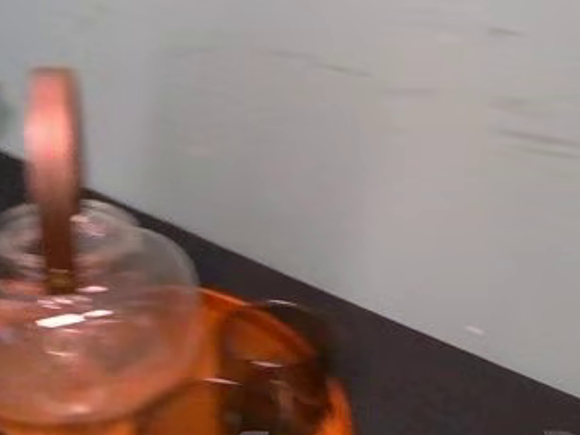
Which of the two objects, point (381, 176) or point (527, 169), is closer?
point (527, 169)

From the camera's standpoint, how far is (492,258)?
454 mm

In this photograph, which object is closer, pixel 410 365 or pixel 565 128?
pixel 565 128

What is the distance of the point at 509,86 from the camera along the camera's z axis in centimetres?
41.8

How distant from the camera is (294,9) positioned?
52.1cm

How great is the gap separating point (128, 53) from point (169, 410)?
0.387 m

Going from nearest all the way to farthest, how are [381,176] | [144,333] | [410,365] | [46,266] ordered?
1. [46,266]
2. [144,333]
3. [410,365]
4. [381,176]

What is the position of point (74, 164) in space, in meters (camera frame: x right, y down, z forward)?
(-0.103, -0.025, 0.342)

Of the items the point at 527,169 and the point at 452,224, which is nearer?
the point at 527,169

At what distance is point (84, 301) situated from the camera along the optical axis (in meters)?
0.366

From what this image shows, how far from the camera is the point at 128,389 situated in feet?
1.234

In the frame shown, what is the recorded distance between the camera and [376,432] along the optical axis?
394mm

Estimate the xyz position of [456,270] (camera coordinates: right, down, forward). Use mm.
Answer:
(121, 38, 476)

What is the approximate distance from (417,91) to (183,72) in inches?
9.66

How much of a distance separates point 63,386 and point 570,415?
0.999 feet

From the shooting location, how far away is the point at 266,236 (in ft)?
1.978

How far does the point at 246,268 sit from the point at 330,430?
0.241 metres

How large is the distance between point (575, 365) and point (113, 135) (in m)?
0.507

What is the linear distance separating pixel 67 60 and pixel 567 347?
578 millimetres

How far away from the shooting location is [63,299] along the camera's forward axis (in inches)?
14.27

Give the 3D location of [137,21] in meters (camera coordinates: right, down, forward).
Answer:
(-0.138, -0.180, 0.649)

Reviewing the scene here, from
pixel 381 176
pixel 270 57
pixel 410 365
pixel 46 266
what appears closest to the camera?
pixel 46 266

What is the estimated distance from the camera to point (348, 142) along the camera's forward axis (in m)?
0.516
